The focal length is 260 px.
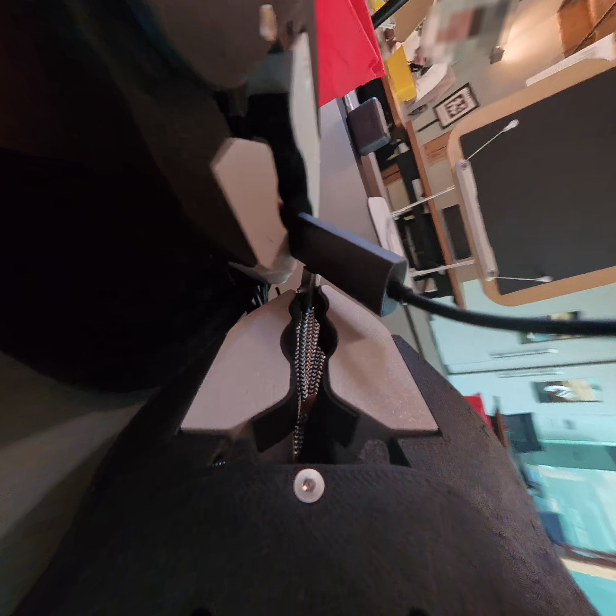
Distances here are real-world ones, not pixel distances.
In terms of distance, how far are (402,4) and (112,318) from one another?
1721 millimetres

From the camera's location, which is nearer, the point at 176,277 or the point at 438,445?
the point at 438,445

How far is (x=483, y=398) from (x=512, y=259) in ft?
17.91

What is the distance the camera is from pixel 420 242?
5.691ft

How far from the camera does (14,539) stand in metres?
0.08

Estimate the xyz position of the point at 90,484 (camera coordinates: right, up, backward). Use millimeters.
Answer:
(-79, -65, -94)

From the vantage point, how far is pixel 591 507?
391.7cm

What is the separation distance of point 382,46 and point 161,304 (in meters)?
2.09

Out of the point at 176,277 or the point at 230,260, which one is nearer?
the point at 230,260

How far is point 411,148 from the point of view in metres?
1.59

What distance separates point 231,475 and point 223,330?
0.318 feet

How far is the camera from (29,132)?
0.06 meters

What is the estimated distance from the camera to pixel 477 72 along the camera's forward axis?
4546 mm

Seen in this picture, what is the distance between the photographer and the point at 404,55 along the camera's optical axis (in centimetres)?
150.5

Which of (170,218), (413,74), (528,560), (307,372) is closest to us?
(528,560)

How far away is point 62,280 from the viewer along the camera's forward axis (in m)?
0.09

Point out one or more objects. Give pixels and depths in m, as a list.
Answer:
- hub (346, 260): 0.097 m
- dark grey box (368, 126): 0.481 m

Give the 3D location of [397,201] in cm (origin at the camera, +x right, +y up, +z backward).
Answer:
(141.9, 170.0, -411.9)
